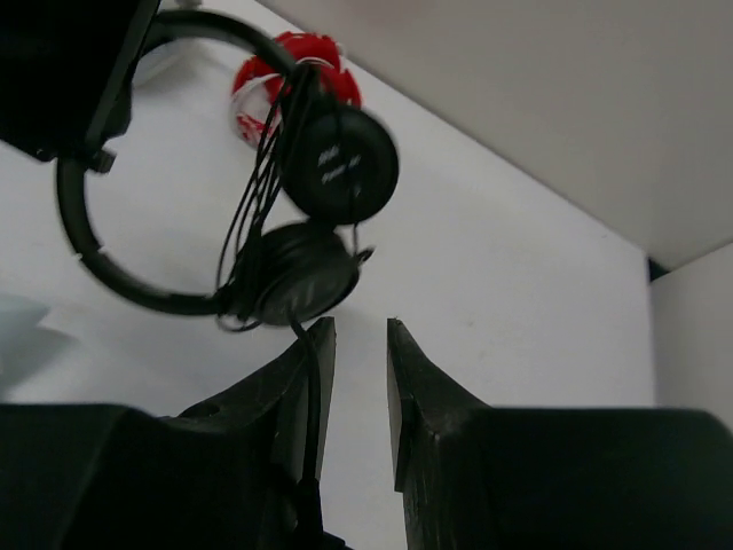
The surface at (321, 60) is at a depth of 50.1 centimetres.
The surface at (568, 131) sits 61.3 centimetres from the camera.
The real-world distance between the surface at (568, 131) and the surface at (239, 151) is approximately 43.5 centimetres.
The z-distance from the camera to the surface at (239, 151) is 48.2 centimetres.
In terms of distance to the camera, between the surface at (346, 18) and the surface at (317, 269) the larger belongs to the surface at (346, 18).
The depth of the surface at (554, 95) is 57.9 centimetres.
